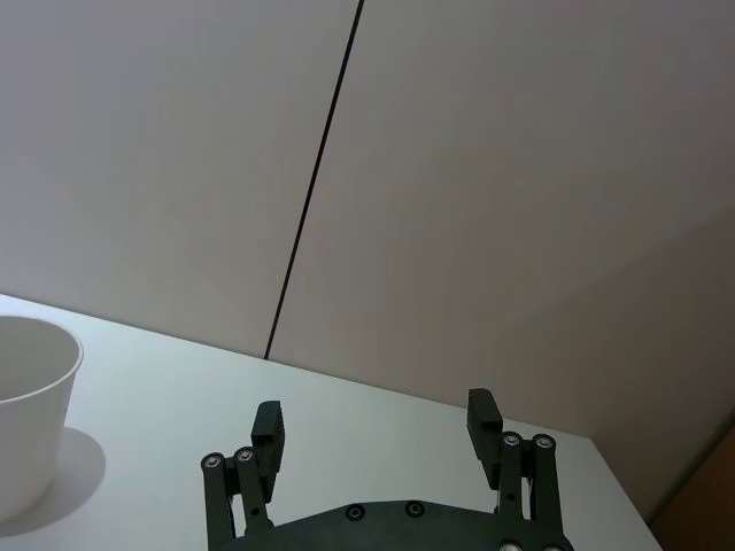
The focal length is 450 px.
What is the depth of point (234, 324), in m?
0.49
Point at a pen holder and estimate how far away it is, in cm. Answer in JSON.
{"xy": [29, 419], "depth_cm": 25.0}
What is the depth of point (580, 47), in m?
0.37
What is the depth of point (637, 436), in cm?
54.1
